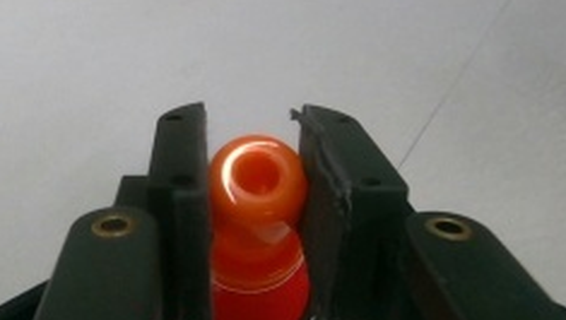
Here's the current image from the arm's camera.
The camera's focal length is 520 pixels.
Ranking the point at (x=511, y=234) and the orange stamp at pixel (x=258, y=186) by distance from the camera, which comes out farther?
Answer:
the point at (x=511, y=234)
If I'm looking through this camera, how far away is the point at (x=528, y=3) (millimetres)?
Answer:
~278 mm
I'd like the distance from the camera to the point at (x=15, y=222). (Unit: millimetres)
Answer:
~148 mm
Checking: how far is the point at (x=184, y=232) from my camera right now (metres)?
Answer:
~0.075 m
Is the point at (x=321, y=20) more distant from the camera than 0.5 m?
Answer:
no
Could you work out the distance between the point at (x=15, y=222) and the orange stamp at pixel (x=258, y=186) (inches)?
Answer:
~3.5 in
